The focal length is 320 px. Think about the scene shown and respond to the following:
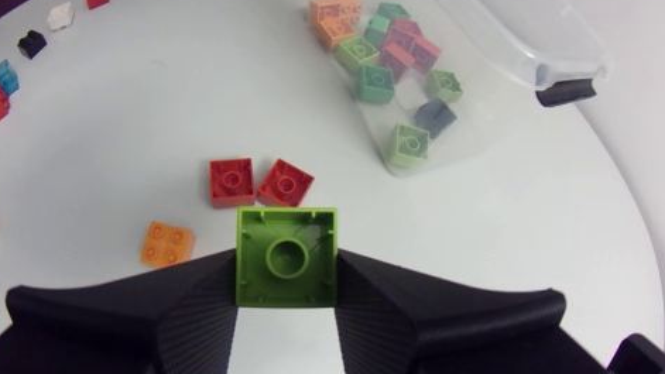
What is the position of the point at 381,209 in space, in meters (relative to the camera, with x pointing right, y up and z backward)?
(0.042, -0.019, -0.268)

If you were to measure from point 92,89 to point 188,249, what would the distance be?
20.8 centimetres

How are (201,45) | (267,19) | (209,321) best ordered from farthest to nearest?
(267,19) > (201,45) > (209,321)

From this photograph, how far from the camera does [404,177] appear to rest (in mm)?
283

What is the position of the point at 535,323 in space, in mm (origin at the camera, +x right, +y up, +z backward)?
(36, -24, -44)

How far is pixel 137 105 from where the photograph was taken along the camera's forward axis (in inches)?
9.98

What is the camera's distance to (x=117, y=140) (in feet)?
0.771

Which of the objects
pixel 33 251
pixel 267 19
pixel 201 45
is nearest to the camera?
pixel 33 251

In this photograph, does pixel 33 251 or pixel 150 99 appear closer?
pixel 33 251

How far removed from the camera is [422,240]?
0.869ft

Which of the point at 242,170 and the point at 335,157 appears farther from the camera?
the point at 335,157

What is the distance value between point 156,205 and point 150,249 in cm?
4.5

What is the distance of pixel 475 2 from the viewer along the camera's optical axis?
125 mm

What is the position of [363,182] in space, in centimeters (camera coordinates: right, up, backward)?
(2.7, 0.4, -27.4)

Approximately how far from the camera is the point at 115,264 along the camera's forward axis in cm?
19.5

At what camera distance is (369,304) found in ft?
0.221

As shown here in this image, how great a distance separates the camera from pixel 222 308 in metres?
0.079

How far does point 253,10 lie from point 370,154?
0.233 metres

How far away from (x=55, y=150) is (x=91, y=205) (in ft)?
0.253

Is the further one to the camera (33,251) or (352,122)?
(352,122)

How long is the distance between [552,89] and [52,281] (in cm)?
36.4

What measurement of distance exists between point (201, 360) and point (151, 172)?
0.215 meters

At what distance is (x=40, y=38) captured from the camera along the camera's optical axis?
9.45 inches
